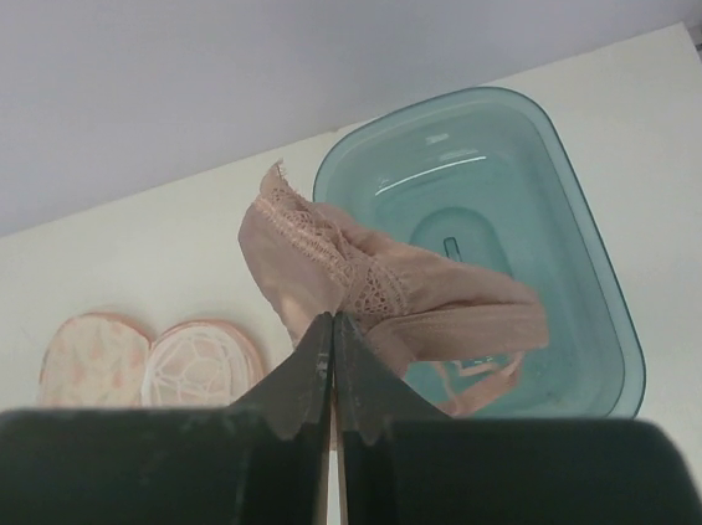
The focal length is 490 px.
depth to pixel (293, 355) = 10.6 centimetres
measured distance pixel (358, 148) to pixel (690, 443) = 41.7 centimetres
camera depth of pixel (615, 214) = 50.0 centimetres
